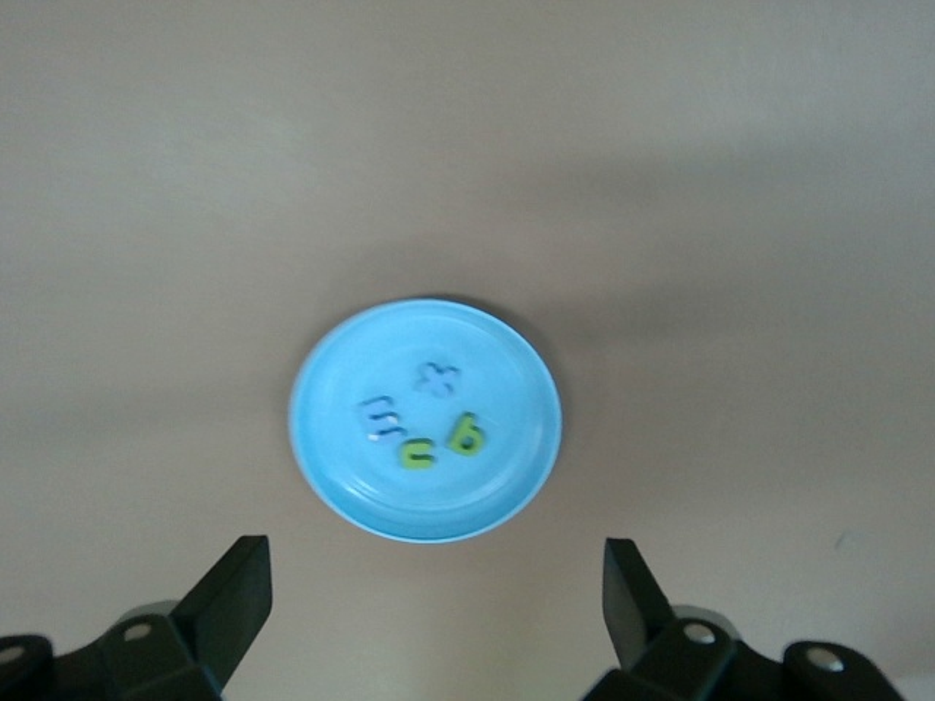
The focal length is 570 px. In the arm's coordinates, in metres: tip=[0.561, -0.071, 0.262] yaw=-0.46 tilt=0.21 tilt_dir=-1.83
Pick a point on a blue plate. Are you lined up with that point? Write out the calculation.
Blue plate: pixel (338, 468)
Where the gripper would land: (442, 337)
Error right in the picture ≈ -0.086 m
Error up in the picture ≈ -0.105 m
Picture right, in the arm's axes = (cos(yaw), sin(yaw)) = (cos(-0.46), sin(-0.46)) = (0.896, -0.444)
Picture up, in the arm's axes = (-sin(yaw), cos(yaw)) = (0.444, 0.896)
Move = error right × picture right + error up × picture up = -0.086 × (0.896, -0.444) + (-0.105) × (0.444, 0.896) = (-0.124, -0.056) m
Goal = tip + move = (0.561, -0.071) + (-0.124, -0.056) = (0.437, -0.127) m
Distance to move = √((-0.124)² + (-0.056)²) = 0.136 m
Lined up (within 0.02 m)? 0.136 ≥ 0.02, so no
